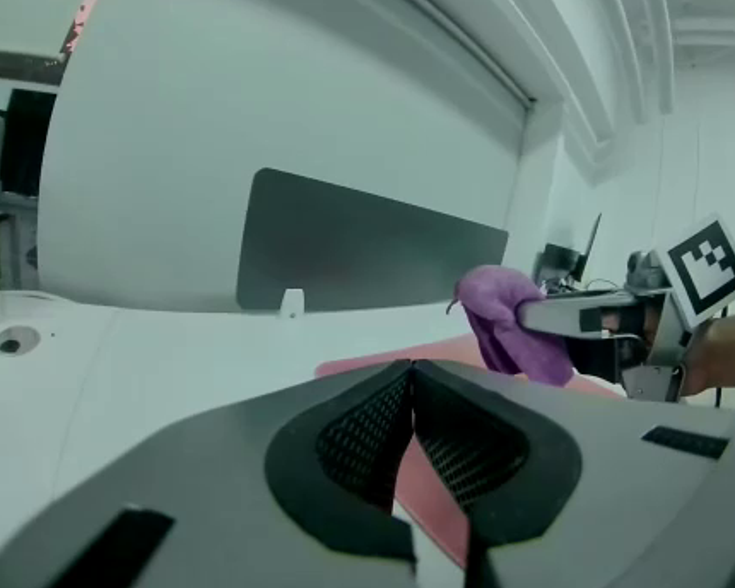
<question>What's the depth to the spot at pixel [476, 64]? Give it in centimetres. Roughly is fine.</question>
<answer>The spot at pixel [476, 64] sits about 73 cm away.</answer>
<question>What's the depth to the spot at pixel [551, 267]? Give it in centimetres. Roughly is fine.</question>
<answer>The spot at pixel [551, 267] sits about 111 cm away.</answer>
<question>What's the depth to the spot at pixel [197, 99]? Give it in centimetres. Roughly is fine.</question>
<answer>The spot at pixel [197, 99] sits about 43 cm away.</answer>
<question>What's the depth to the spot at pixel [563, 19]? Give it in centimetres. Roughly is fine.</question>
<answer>The spot at pixel [563, 19] sits about 49 cm away.</answer>
